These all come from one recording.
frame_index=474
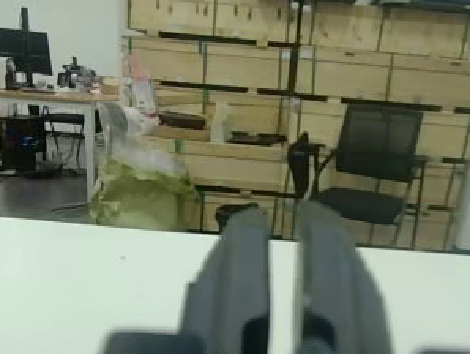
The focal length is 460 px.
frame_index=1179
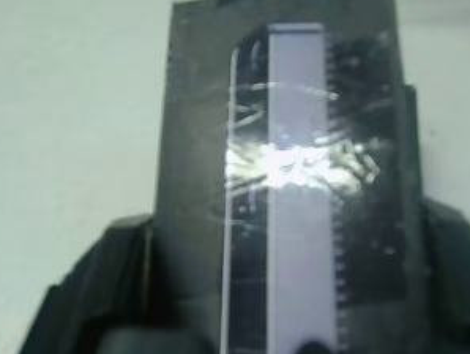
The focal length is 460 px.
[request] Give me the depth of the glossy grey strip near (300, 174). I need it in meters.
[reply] It's 0.10 meters away.
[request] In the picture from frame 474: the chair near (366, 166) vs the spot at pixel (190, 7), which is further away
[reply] Looks like the spot at pixel (190, 7).
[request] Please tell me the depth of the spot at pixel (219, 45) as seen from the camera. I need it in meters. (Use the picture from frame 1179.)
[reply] The camera is 0.12 meters from the spot at pixel (219, 45).
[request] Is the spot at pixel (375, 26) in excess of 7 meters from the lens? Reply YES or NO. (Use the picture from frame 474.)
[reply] NO
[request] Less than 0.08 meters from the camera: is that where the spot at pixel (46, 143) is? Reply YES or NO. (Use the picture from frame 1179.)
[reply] NO
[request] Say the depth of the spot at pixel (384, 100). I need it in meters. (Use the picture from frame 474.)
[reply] Roughly 2.77 meters from the viewpoint.
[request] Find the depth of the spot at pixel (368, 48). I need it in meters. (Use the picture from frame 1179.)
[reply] Depth: 0.11 meters.
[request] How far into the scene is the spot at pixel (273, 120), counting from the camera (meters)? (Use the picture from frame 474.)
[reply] Depth: 2.95 meters.
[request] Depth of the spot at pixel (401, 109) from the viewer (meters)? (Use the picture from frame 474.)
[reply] The camera is 2.50 meters from the spot at pixel (401, 109).
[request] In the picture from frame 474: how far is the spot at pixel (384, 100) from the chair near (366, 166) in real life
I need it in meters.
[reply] About 0.44 meters, straight-line.
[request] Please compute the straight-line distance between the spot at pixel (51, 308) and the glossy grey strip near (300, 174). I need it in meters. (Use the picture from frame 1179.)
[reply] ~0.05 meters
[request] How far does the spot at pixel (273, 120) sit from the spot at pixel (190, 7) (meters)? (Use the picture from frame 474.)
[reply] That's roughly 0.86 meters.
